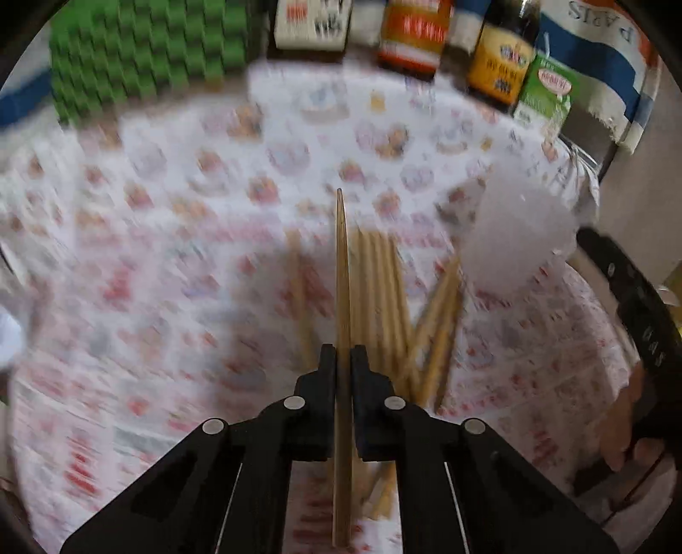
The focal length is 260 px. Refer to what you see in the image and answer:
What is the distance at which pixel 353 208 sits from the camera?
272mm

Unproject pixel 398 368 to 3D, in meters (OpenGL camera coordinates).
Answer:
(0.040, -0.058, -0.170)

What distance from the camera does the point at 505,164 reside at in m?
0.239

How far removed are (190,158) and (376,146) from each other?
6.63 inches

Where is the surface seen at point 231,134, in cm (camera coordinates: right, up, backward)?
(-9.0, 12.4, -17.9)

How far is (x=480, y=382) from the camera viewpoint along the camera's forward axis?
6.67 inches

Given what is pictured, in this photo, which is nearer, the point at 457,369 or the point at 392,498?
the point at 392,498

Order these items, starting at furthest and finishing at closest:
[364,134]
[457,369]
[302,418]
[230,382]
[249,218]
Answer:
[249,218], [364,134], [457,369], [230,382], [302,418]

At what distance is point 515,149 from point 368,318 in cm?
25.6

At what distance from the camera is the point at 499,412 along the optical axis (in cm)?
15.4

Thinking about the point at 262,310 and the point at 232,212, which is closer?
the point at 262,310

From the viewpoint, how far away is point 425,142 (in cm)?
21.6

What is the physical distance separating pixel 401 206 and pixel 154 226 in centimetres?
27.4

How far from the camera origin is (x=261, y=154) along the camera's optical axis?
20.2 cm

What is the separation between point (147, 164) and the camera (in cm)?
17.1

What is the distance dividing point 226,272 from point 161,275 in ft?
0.205

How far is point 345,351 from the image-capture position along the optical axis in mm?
117

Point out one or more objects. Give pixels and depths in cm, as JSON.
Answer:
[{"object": "translucent plastic cup", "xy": [518, 239], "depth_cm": 17.3}]
